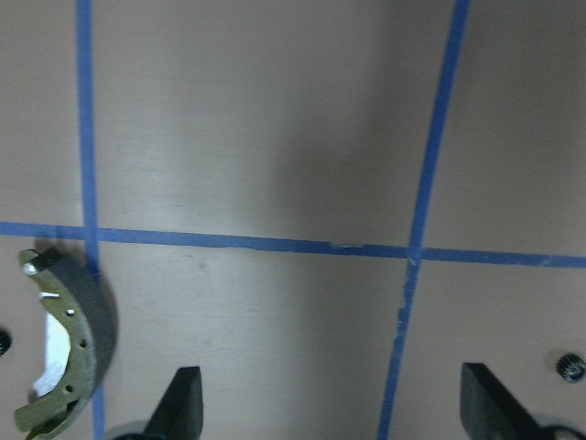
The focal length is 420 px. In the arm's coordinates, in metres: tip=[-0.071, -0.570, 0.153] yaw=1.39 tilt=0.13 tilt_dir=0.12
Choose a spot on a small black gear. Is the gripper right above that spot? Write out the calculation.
Small black gear: pixel (570, 367)
Where the gripper would land: (304, 247)
Error right in the picture ≈ 0.219 m
Error up in the picture ≈ -0.112 m
Picture right, in the arm's axes = (cos(yaw), sin(yaw)) = (cos(1.39), sin(1.39)) = (0.180, 0.984)
Picture up, in the arm's axes = (-sin(yaw), cos(yaw)) = (-0.984, 0.180)
Move = error right * picture right + error up * picture up = 0.219 * (0.180, 0.984) + (-0.112) * (-0.984, 0.180) = (0.150, 0.195) m
Target = tip + move = (-0.071, -0.570) + (0.150, 0.195) = (0.079, -0.375) m
Length of the move = sqrt(0.150^2 + 0.195^2) = 0.246 m
Lined up (within 0.02 m)? 0.246 >= 0.02, so no
